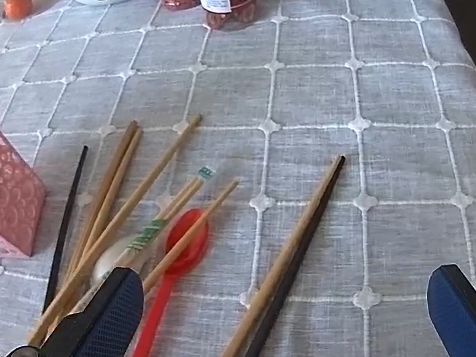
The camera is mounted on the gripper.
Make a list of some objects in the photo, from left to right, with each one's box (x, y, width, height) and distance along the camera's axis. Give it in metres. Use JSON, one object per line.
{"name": "wooden chopstick", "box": [29, 115, 173, 231], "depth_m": 0.238}
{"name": "wooden chopstick", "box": [72, 171, 139, 141], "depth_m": 0.258}

